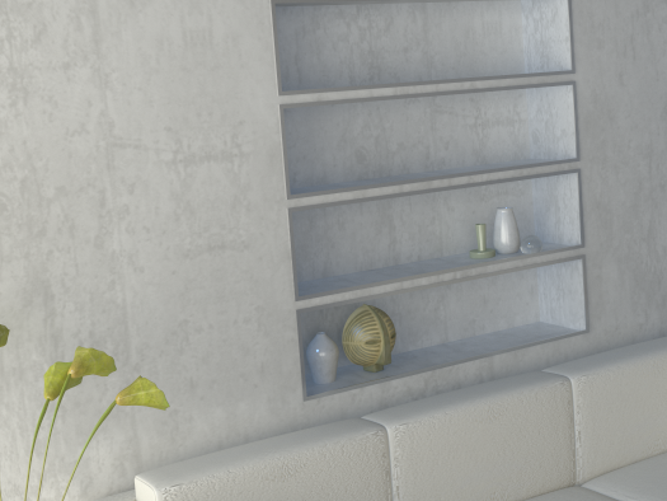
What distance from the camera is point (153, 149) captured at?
2587 millimetres

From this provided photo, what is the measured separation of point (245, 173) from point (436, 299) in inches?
32.2

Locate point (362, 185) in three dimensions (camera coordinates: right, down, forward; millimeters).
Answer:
(77, -172, 2951)

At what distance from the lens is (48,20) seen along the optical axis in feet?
8.03

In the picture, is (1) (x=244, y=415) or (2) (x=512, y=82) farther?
(2) (x=512, y=82)

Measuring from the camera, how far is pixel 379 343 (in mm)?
2986

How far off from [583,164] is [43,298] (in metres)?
1.55

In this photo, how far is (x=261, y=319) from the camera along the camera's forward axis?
2758 mm

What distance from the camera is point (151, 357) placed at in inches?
104

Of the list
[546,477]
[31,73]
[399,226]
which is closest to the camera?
[31,73]

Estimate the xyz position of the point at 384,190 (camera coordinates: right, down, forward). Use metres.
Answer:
(0.13, -0.16, 2.89)

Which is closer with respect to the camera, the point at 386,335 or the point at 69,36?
the point at 69,36

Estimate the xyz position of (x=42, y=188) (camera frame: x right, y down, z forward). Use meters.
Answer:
(-0.62, -0.13, 2.48)

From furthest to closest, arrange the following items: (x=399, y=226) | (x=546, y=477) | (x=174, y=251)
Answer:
(x=399, y=226) → (x=546, y=477) → (x=174, y=251)

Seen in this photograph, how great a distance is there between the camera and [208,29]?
2.62 metres

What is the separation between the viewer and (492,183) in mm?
3042

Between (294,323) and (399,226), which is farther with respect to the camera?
(399,226)

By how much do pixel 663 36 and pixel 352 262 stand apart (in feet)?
3.86

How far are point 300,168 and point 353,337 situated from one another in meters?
0.47

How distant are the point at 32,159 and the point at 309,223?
32.2 inches

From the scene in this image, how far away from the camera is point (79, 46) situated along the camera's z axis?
2.49 m

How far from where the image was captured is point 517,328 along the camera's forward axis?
3377 millimetres

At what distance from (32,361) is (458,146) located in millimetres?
1351
